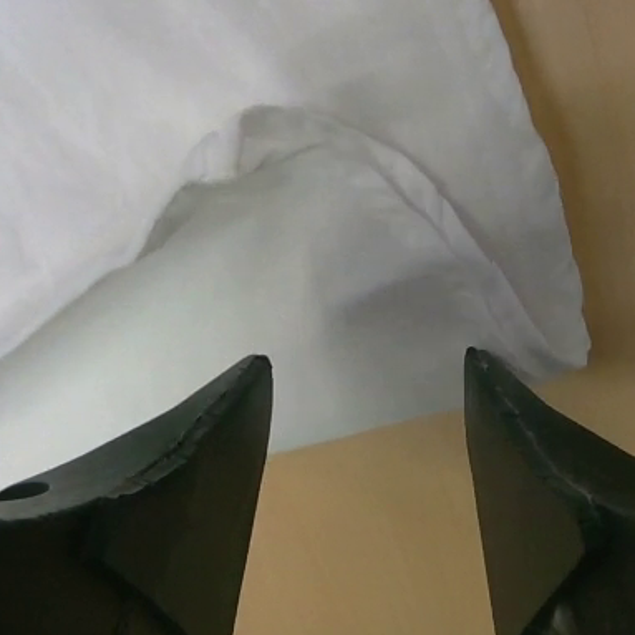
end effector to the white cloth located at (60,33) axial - 2.8 inches
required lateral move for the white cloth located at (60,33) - Left
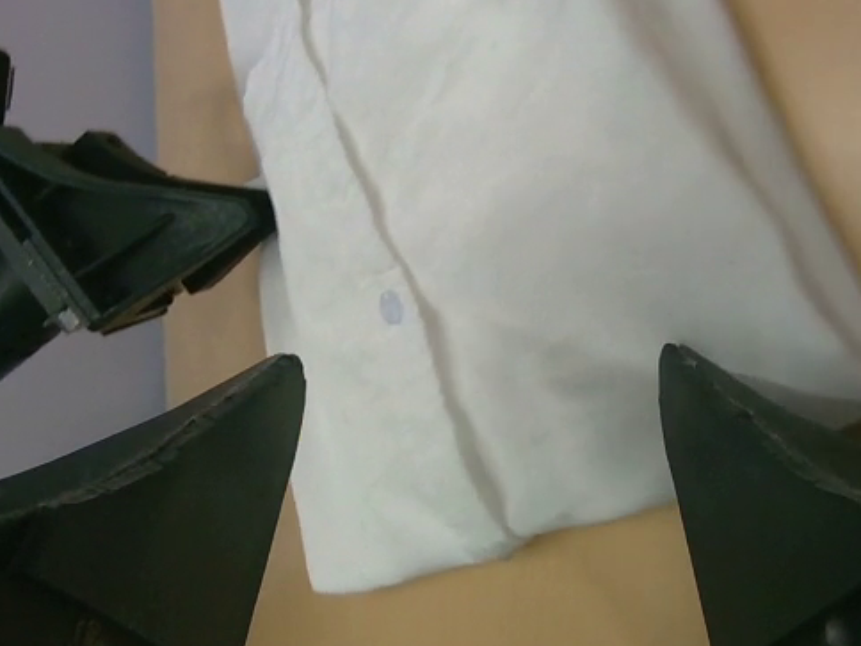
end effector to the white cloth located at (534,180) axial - 2.0 inches
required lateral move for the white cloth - Right
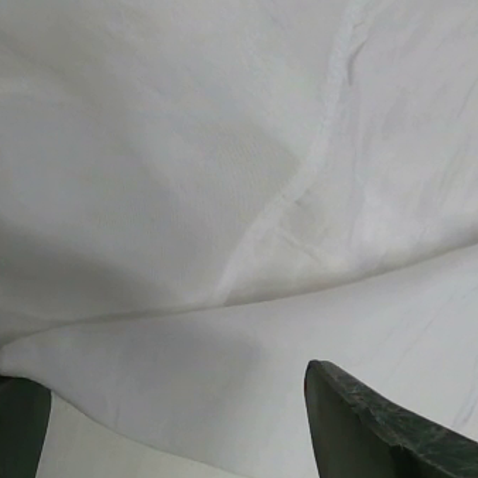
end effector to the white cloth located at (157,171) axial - 1.7 inches
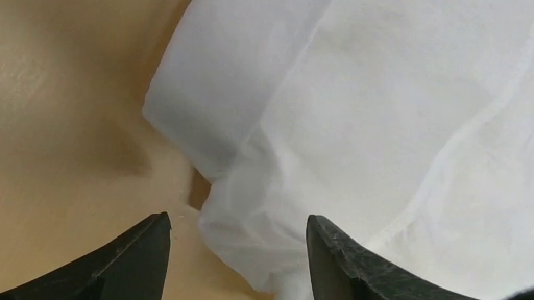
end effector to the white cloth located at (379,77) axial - 2.3 inches
